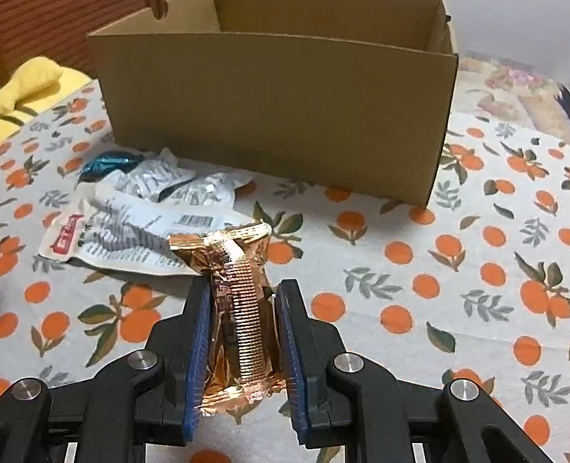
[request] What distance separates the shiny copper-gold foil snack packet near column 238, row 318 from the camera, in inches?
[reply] Measured from the camera, the shiny copper-gold foil snack packet near column 238, row 318 is 4.5in away.
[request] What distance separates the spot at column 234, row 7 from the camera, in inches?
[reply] Measured from the camera, the spot at column 234, row 7 is 17.3in away.
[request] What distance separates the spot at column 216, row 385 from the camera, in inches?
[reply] Measured from the camera, the spot at column 216, row 385 is 4.2in away.
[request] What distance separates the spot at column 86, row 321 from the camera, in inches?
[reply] Measured from the camera, the spot at column 86, row 321 is 8.4in away.
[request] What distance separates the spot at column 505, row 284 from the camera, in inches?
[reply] Measured from the camera, the spot at column 505, row 284 is 9.0in away.
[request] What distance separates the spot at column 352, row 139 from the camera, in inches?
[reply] Measured from the camera, the spot at column 352, row 139 is 10.5in away.
